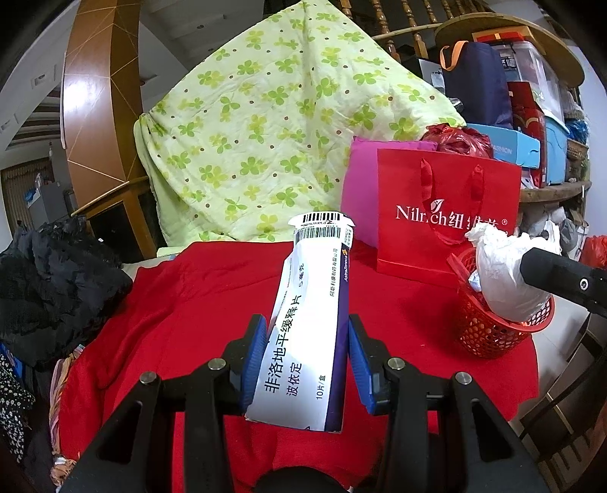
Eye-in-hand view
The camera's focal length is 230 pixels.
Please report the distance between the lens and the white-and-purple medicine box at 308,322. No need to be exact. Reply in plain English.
The white-and-purple medicine box at 308,322 is at a depth of 11 cm.
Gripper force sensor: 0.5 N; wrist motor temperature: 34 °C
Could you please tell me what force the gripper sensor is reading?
The gripper force sensor reads 0.5 N.
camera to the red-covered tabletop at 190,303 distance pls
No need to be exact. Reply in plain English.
The red-covered tabletop at 190,303 sits 65 cm from the camera.
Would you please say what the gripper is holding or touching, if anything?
The gripper is holding a white and purple medicine box.
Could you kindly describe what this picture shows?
A gripper with blue-padded fingers holds a white and purple medicine box over a red-covered surface, with a red gift bag, a red basket and a green floral cloth behind it.
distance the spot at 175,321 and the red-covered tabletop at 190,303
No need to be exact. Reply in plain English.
The spot at 175,321 and the red-covered tabletop at 190,303 sit about 8 cm from each other.
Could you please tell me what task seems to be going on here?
Picking up or moving a box
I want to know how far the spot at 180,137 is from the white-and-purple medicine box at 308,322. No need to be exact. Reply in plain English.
The vector from the spot at 180,137 to the white-and-purple medicine box at 308,322 has a length of 119 cm.
